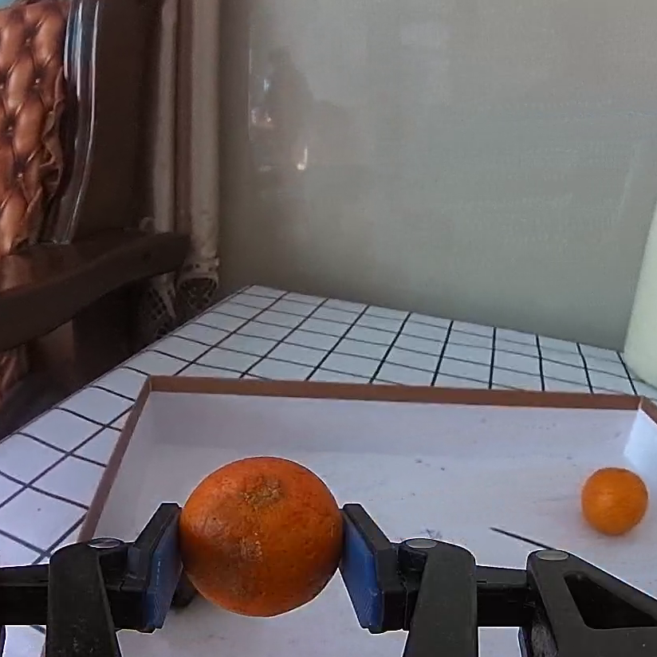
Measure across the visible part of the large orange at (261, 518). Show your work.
Actual size ≈ 3.8 cm
Edges: (261, 457), (261, 617)
Size in pixels = 617 − 457 = 160 px
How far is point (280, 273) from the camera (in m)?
0.74
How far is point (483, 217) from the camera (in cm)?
61.8
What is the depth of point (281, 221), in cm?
71.2
